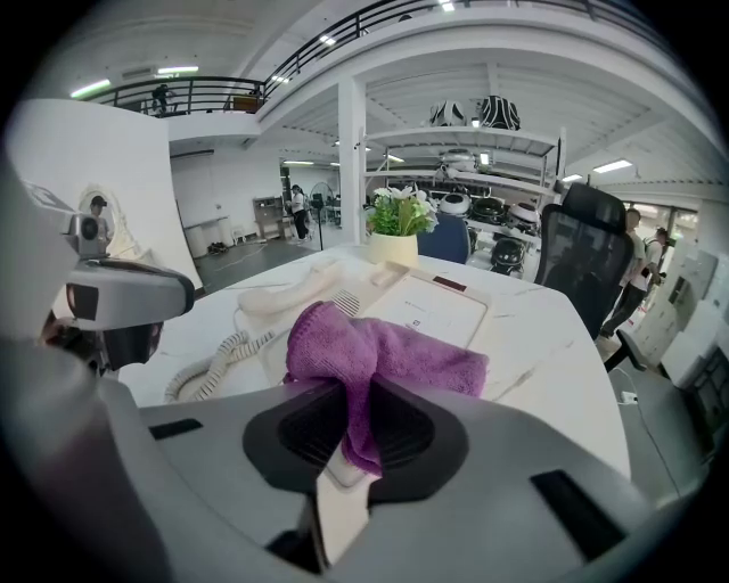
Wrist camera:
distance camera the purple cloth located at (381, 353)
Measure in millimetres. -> 102
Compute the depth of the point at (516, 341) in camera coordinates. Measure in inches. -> 7.5
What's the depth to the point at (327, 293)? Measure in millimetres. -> 310
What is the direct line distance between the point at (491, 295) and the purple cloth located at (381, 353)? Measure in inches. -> 12.2
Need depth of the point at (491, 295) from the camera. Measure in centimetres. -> 29.4
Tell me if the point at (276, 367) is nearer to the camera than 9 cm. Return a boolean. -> False
